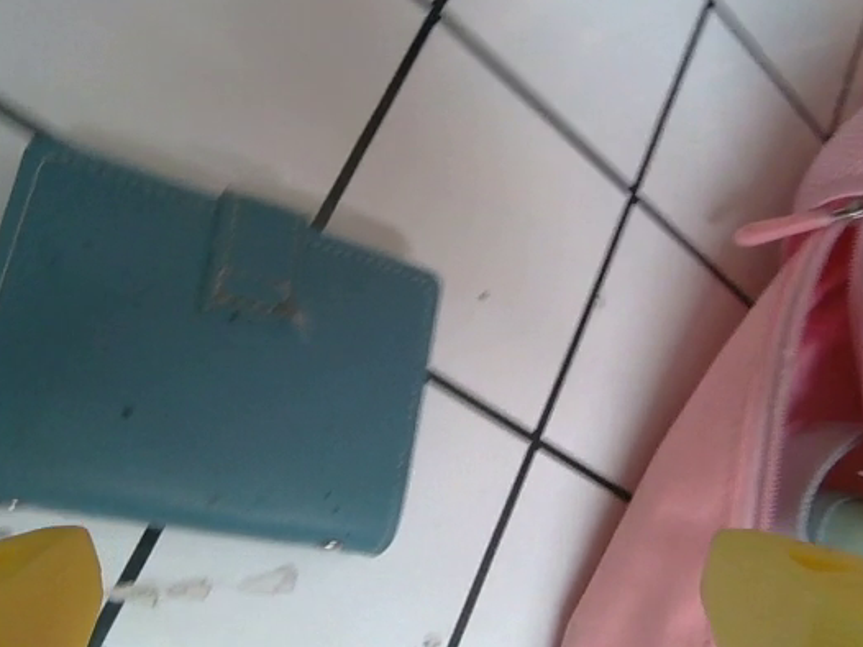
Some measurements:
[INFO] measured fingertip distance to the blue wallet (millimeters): 72
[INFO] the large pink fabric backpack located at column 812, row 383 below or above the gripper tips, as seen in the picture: above
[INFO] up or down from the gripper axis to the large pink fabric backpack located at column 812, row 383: down
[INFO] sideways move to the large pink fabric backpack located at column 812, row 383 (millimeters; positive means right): +154
